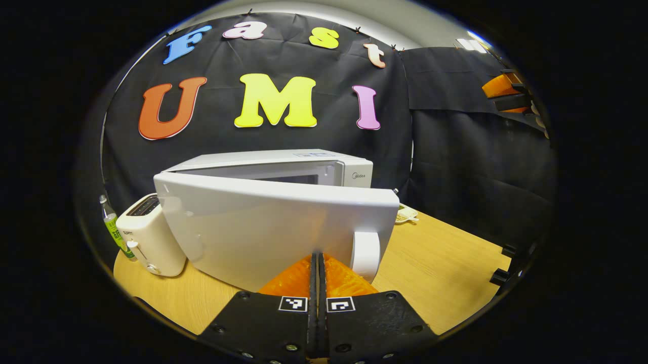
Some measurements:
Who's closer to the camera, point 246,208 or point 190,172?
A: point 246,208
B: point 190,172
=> A
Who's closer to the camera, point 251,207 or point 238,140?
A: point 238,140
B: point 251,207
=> B
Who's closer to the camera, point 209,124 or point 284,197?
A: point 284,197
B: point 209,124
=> A
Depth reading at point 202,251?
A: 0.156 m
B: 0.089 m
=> A
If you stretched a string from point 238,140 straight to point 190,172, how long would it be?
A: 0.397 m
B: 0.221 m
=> A
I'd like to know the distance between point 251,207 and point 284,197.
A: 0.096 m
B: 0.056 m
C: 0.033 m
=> C
